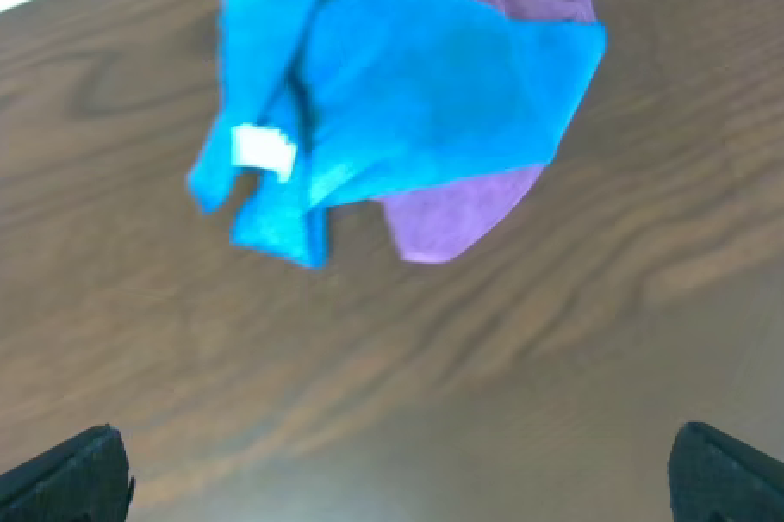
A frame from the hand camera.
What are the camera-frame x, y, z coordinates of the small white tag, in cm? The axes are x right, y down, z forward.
(-6.4, -5.8, 29.0)

